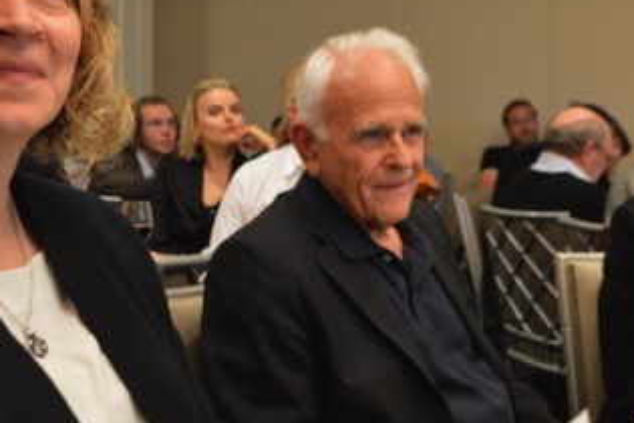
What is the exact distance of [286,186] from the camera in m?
3.30

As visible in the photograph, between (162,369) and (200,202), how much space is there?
3.41 meters

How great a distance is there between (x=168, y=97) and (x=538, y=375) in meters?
5.63

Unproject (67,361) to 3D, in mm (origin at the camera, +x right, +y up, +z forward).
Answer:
(-299, -178, 1194)

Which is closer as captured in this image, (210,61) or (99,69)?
(99,69)

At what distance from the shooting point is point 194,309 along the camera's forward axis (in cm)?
165

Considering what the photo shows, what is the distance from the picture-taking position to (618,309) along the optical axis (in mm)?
1974

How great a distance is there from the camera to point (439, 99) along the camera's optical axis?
7145mm

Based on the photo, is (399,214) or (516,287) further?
(516,287)

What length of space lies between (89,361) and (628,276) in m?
1.21

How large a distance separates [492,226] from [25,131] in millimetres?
2625

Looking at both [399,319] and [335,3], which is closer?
[399,319]

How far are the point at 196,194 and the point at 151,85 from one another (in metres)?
3.58

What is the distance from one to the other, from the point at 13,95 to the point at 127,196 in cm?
349

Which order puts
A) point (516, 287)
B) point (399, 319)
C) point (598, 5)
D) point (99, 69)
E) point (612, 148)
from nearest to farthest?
point (99, 69)
point (399, 319)
point (516, 287)
point (612, 148)
point (598, 5)

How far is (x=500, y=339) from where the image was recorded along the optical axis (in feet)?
13.5

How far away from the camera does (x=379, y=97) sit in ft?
6.01

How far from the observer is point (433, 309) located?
1.85m

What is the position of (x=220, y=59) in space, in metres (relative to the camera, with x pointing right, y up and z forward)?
(-0.82, 1.29, 8.15)

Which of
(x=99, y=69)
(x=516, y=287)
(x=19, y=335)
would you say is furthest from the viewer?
(x=516, y=287)

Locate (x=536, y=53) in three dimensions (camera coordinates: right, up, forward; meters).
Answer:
(1.55, 1.12, 6.67)

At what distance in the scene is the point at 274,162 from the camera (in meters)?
3.46

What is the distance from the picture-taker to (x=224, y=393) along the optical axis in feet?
5.12
